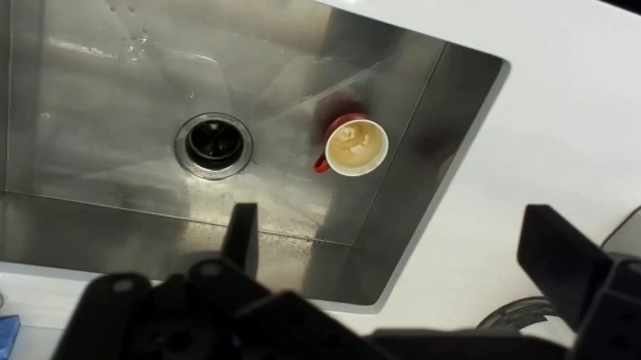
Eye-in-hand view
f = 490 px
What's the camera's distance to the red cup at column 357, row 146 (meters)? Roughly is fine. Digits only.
0.75
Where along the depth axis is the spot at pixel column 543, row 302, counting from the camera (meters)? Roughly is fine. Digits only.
0.78
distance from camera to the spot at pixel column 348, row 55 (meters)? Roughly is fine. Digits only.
0.69
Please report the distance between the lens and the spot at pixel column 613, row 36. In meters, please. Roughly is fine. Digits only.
0.56
